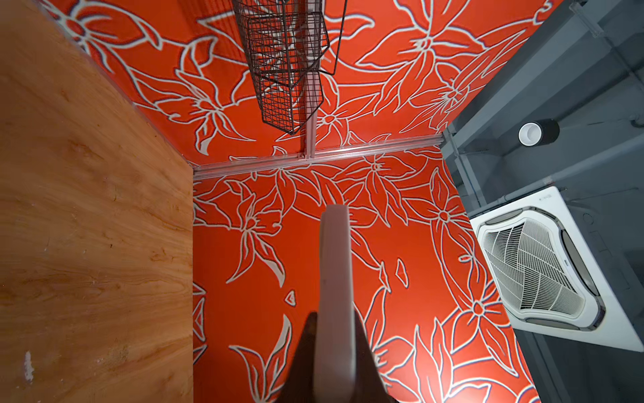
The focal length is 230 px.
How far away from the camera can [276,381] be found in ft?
2.057

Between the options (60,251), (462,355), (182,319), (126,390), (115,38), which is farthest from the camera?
(462,355)

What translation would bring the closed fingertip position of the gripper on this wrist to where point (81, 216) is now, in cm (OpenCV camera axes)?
(-35.2, -2.1, 23.0)

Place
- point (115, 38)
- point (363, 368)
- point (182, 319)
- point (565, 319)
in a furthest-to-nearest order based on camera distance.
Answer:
point (565, 319), point (182, 319), point (115, 38), point (363, 368)

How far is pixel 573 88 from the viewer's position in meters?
1.997

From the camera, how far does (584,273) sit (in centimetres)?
144.9

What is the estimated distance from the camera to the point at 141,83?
469 mm

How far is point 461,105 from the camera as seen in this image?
768mm

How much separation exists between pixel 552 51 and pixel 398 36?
6.885ft

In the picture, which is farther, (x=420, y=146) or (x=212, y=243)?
(x=420, y=146)

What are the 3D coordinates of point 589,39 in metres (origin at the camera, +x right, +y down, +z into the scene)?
(1.863, -1.023, 1.597)

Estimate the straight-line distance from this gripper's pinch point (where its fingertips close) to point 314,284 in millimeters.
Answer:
662

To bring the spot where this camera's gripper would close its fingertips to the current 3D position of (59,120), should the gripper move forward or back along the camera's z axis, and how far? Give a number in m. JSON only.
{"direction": "forward", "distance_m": 0.218}

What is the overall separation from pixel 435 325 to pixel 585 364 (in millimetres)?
2630

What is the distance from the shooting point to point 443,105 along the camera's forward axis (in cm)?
74.8

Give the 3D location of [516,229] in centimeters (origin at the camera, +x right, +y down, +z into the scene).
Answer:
(154.5, 27.2, 184.9)

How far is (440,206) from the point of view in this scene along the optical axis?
0.842 meters

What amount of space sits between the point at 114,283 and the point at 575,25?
2.674 metres

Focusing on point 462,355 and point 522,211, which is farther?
point 522,211

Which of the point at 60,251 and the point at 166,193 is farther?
the point at 166,193

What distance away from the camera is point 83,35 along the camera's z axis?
0.374m

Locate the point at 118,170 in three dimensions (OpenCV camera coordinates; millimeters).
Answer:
(-378, -39, 407)

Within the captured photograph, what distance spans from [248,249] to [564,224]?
202.3cm

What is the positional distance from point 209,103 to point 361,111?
42.0 centimetres

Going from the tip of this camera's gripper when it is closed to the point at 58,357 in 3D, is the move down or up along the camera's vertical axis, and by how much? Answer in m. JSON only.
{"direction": "down", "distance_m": 0.131}

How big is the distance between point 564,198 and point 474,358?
1651mm

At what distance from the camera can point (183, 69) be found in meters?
0.463
